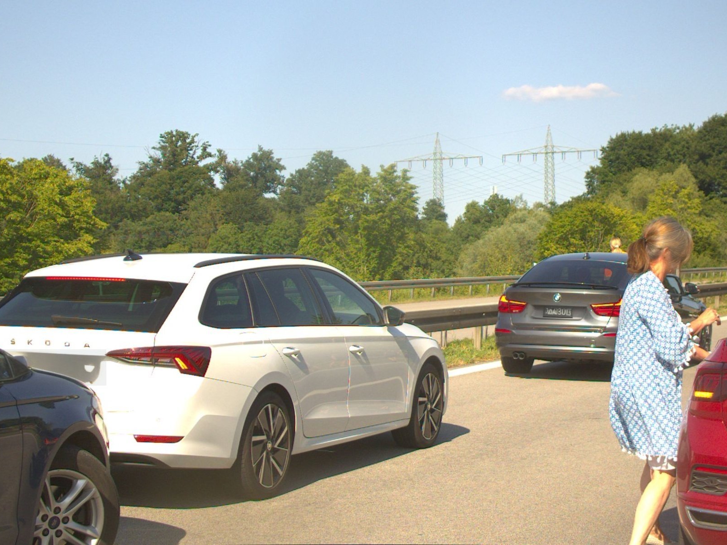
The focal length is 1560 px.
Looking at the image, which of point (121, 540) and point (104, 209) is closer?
point (121, 540)

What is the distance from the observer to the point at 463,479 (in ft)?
33.9

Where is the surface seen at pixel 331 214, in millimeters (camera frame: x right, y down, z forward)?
(-1584, -2883, 77779)

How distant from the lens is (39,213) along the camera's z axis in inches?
1858

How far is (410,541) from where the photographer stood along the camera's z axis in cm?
811

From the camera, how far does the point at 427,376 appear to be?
11.4 metres

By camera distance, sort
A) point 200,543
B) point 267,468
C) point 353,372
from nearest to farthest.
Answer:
point 200,543 < point 267,468 < point 353,372

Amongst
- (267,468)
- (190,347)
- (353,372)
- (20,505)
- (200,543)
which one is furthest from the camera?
(353,372)

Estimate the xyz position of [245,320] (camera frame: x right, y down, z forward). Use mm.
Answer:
(-698, 283, 9229)

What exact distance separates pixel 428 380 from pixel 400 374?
53 centimetres

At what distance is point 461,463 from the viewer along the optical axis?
1110 cm

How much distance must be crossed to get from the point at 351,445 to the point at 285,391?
883 mm

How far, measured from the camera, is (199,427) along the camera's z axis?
28.1 feet

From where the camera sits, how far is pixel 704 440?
612cm

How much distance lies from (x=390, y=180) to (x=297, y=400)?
68.8m

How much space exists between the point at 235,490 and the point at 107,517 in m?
2.42

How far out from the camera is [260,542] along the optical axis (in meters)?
8.09

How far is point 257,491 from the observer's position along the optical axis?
9.08 metres

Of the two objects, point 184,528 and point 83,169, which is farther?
point 83,169

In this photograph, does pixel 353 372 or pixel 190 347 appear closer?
pixel 190 347

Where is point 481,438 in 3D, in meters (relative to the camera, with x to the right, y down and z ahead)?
(0.95, 1.33, 12.50)

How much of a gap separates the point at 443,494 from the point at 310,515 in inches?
44.9

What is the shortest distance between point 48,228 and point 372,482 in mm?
38039
